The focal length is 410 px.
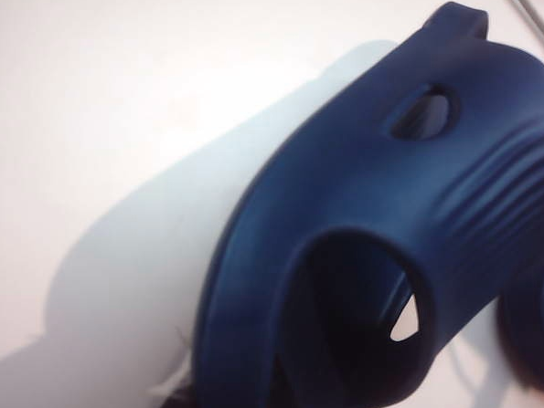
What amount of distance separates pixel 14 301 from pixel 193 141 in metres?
0.109

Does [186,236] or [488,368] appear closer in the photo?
[186,236]

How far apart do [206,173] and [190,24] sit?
0.300ft

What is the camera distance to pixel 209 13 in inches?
9.74

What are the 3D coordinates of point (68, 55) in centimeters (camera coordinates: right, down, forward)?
(-10.3, -7.5, 21.1)

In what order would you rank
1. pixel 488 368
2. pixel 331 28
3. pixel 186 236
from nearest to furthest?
pixel 186 236 → pixel 488 368 → pixel 331 28

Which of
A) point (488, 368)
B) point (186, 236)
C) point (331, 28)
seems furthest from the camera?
point (331, 28)

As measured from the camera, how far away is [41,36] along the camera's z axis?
8.21 inches

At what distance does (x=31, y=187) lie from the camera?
0.189m

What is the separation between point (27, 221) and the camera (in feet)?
0.608

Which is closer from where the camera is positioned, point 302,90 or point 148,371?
point 148,371

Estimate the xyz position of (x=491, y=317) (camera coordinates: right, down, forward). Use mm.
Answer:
(136, 70, 258)

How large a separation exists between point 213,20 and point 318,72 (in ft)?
0.234

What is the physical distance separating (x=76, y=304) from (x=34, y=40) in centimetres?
13.1

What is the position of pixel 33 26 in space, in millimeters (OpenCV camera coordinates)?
(-119, -89, 209)

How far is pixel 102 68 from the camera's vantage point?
215 mm

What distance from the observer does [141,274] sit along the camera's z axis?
196 millimetres

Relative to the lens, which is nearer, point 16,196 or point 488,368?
point 16,196

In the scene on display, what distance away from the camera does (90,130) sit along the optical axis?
0.205 m

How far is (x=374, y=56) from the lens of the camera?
28.6 cm

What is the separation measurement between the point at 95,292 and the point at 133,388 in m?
0.045

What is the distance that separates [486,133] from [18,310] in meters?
0.187

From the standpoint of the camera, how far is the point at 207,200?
0.709 ft
